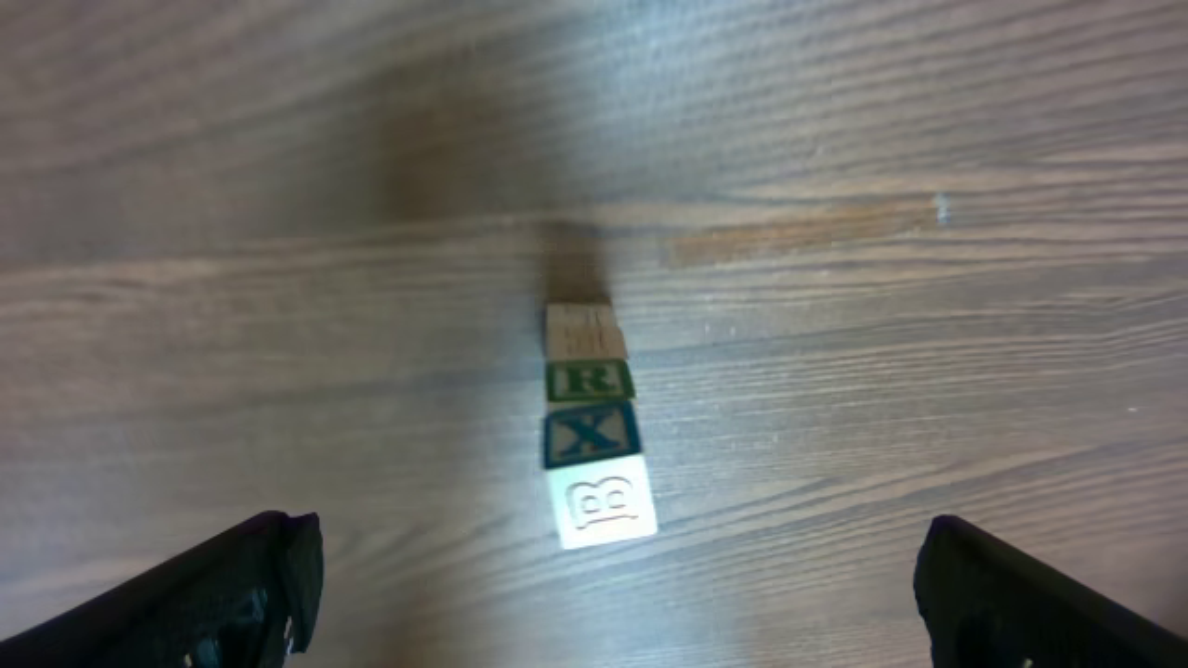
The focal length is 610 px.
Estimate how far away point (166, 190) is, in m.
0.245
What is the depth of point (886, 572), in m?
0.365
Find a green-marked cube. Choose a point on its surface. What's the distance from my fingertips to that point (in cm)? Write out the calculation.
Where the fingertips would meet: at (589, 549), depth ≈ 9.5 cm
Green-marked cube: at (591, 379), depth ≈ 21.0 cm
Ahead = object depth − fingertip depth = 21.0 − 9.5 = 11.5 cm
Right of the fingertips ≈ -0.1 cm
Down from the fingertips ≈ -1.9 cm
Straight-line distance = √(ahead² + right² + down²) = √(11.5² + (-0.1)² + (-1.9)²) = 11.7 cm
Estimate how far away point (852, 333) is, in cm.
29.4
